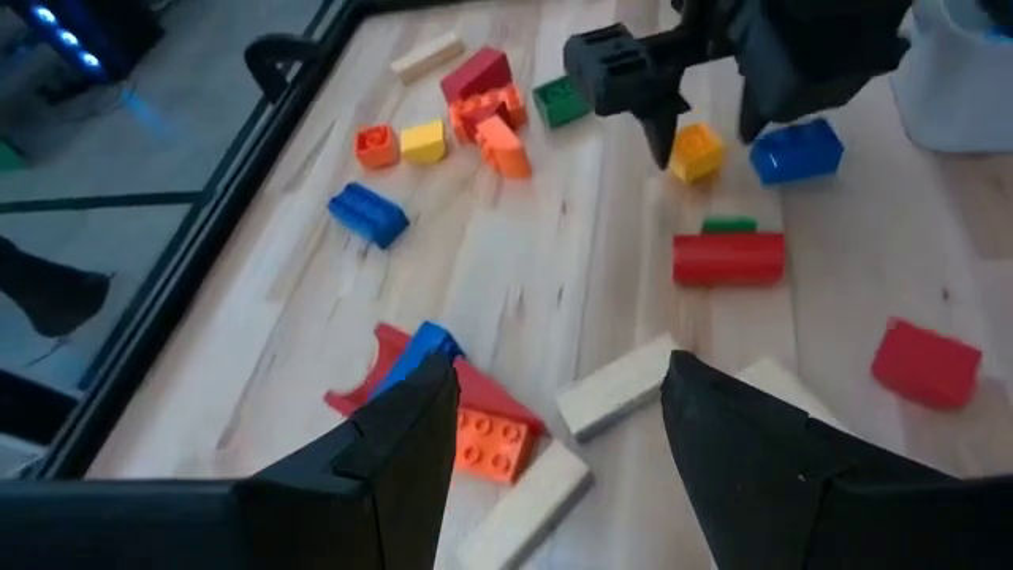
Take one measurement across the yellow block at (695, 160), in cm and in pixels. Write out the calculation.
Actual size ≈ 4.5 cm
Edge pixels: (690, 185), (704, 124)
Apparent size = √((704 - 690)² + (185 - 124)²) = 63 px
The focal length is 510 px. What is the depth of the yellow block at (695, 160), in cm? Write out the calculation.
Distance = focal length · actual size / apparent size = 510 · 4.5 / 63 = 36.4 cm
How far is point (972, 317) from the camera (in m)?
0.27
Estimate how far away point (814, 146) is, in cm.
33.2
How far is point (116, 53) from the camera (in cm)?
298.4
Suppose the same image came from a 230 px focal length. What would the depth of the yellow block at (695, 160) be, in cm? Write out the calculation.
Distance = focal length · actual size / apparent size = 230 · 4.5 / 63 = 16.4 cm
